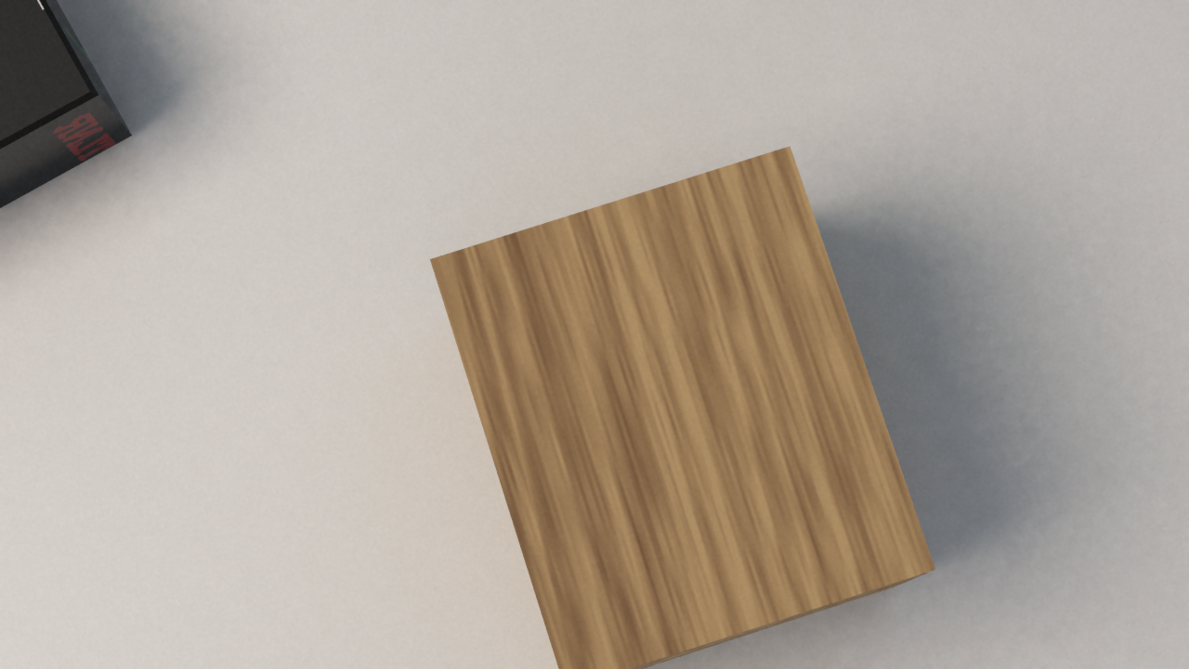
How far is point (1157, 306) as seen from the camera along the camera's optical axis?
1.145 feet

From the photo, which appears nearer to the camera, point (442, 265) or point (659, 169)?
point (442, 265)

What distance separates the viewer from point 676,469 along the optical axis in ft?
0.98

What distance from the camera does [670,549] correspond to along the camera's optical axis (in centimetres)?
29.9

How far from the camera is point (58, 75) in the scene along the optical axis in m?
0.33

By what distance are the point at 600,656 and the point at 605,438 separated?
0.094 ft

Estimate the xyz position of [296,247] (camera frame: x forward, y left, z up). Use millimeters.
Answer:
(351, 46, 13)

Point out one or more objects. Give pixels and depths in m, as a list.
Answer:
- block [681, 417]: 0.301 m

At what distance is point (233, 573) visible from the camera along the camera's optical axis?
0.34m

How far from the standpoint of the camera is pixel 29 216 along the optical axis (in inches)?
13.87

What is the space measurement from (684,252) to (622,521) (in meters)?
0.04

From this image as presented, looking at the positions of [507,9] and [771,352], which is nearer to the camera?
[771,352]

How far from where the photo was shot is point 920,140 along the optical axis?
0.35 metres

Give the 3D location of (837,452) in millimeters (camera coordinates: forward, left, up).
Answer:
(300, -32, -16)

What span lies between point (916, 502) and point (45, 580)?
0.13 meters

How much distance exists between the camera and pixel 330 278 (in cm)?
35.0

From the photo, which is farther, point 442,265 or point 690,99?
point 690,99

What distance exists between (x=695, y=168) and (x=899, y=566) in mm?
82
